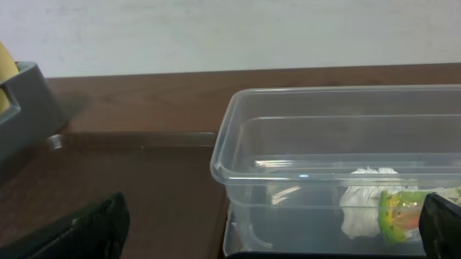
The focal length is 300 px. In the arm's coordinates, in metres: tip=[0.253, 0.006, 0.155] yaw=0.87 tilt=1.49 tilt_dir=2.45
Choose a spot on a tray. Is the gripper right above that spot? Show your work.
Tray: at (73, 170)
Spot straight below the gripper: below the image
Gap right in the image ≈ -0.270 m
Gap up in the image ≈ 0.226 m
Image right, in the arm's axes = (cos(yaw), sin(yaw)) = (cos(0.87), sin(0.87)) = (0.645, 0.764)
Image up, in the arm's axes = (-sin(yaw), cos(yaw)) = (-0.764, 0.645)
Move = gap right × image right + gap up × image up = -0.270 × (0.645, 0.764) + 0.226 × (-0.764, 0.645) = (-0.347, -0.061) m
Goal = tip + move = (0.253, 0.006) + (-0.347, -0.061) = (-0.094, -0.055) m
Length of the move = √((-0.347)² + (-0.061)²) = 0.352 m
Lined up (within 0.02 m)? 0.352 ≥ 0.02, so no
